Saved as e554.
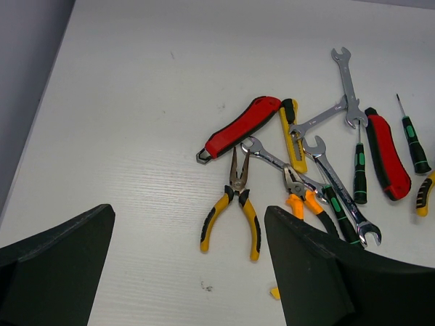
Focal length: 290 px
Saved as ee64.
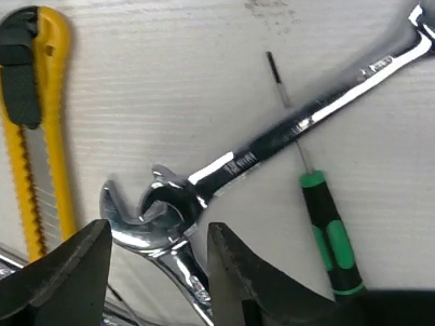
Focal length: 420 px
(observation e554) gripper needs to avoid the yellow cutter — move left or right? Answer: Left.
